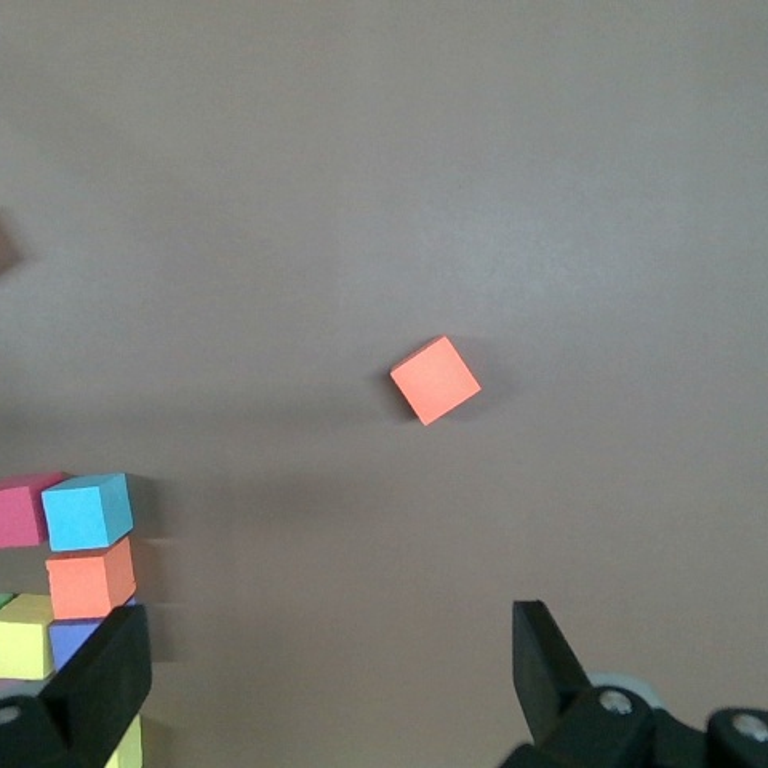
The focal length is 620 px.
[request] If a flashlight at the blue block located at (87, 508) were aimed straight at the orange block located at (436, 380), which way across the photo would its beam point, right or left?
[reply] Right
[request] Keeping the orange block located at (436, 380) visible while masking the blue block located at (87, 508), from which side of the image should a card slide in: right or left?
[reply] Left
